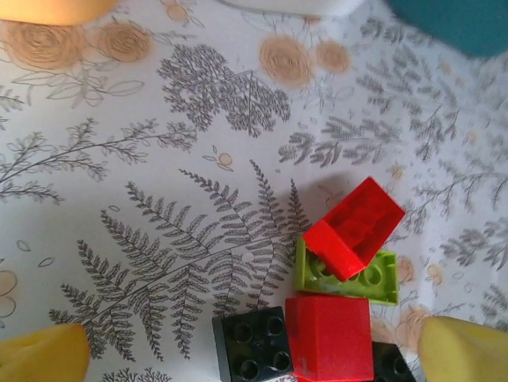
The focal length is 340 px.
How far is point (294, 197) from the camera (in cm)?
21.1
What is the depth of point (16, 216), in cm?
15.7
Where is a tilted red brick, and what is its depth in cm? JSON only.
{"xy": [355, 225], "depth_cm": 18.0}
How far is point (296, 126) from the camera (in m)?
0.226
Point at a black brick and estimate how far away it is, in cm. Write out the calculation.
Location: (252, 346)
Edge pixels: (218, 354), (287, 342)
Size in pixels = √((287 - 218)² + (354 - 342)²) = 70 px
Real size ≈ 3.4 cm
Distance from the camera = focal length × real size / size in pixels = 340 × 3.4 / 70 = 16.5 cm
